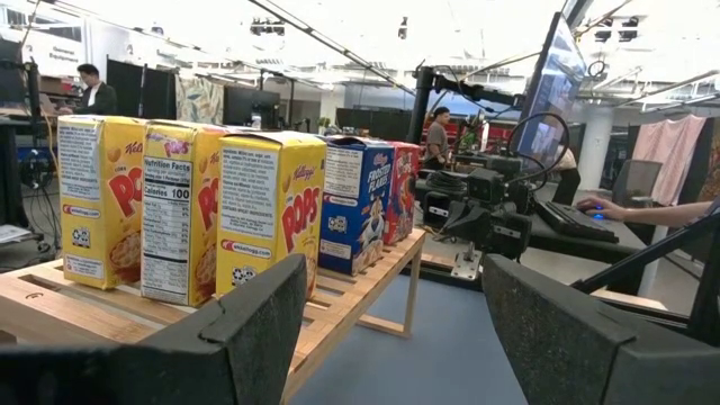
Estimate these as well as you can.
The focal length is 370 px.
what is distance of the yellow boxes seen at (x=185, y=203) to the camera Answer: About 22.8 cm
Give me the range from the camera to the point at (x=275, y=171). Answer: About 20.2 cm
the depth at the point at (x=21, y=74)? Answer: About 268.5 cm
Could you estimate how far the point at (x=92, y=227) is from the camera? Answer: About 25.1 cm
